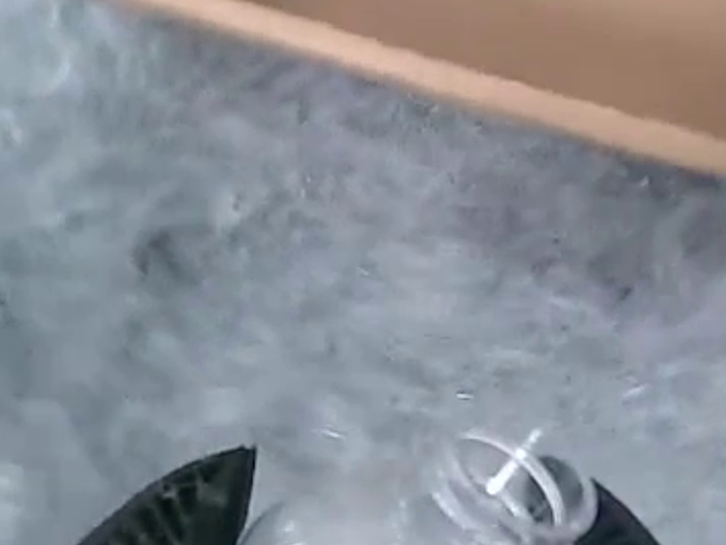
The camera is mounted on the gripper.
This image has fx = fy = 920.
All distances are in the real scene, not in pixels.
Say how far pixel x=386, y=372 is from pixel x=243, y=190. Tell me briefly. -> Straight line: 0.06 metres.
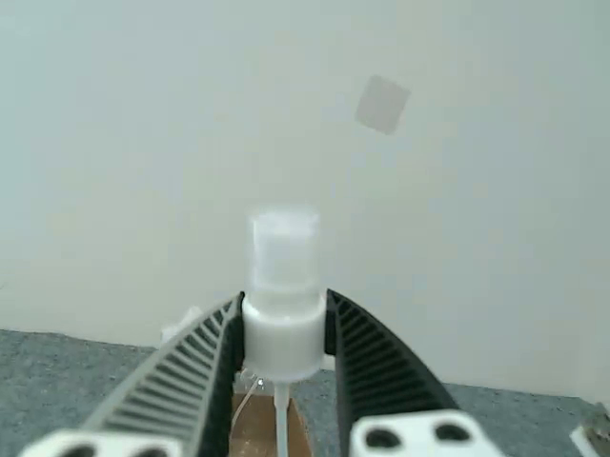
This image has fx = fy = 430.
Say how far the plain white wall at x=143, y=144 is from pixel x=130, y=314. Tell me briefly. -> Straight line: 0.22 metres.
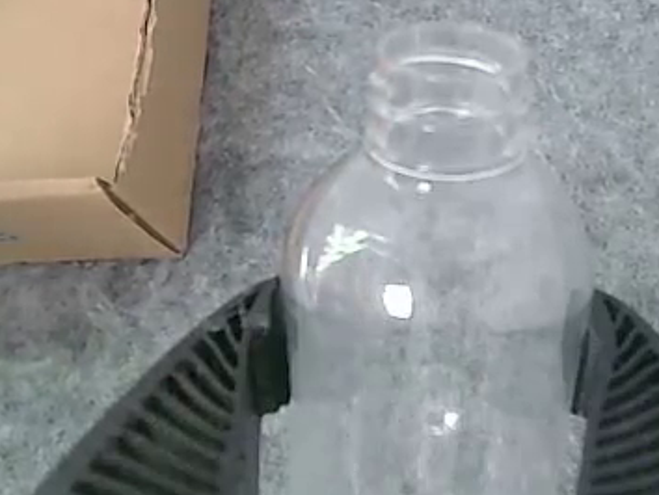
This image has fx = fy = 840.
Say how far pixel x=228, y=484 is from the box wall at x=172, y=10. Tell me briefly. -> Straight line: 0.18 metres.
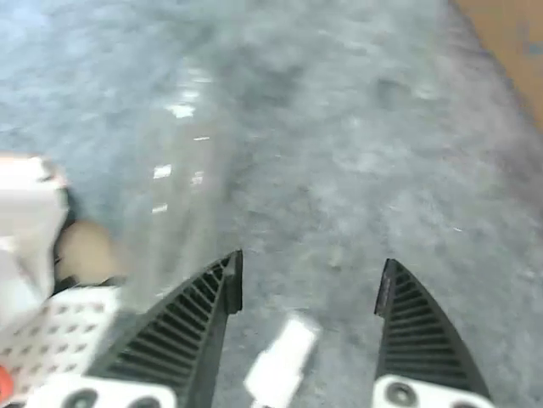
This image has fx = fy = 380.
Say how far the cardboard box at x=509, y=33 is from pixel x=500, y=331. Tell me briefly. -> Straight line: 0.14 metres.
